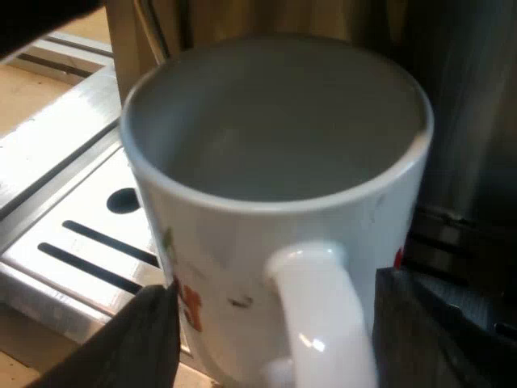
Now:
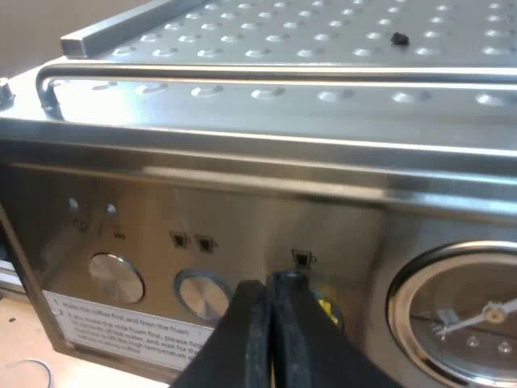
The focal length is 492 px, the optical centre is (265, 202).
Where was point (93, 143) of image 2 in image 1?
out of view
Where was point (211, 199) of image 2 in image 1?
out of view
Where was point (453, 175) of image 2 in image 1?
out of view
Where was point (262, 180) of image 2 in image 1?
out of view
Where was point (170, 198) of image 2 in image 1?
out of view
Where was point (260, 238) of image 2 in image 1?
out of view
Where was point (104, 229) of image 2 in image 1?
out of view
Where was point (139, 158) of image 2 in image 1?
out of view
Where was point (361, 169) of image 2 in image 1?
out of view
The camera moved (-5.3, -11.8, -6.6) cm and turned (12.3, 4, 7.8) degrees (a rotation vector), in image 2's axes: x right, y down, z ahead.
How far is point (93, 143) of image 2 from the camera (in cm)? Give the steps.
Same point in image 1: out of view, so can't triangulate
Depth ≈ 12.2 cm
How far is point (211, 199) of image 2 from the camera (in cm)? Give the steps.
Same point in image 1: out of view, so can't triangulate
Depth ≈ 11.8 cm
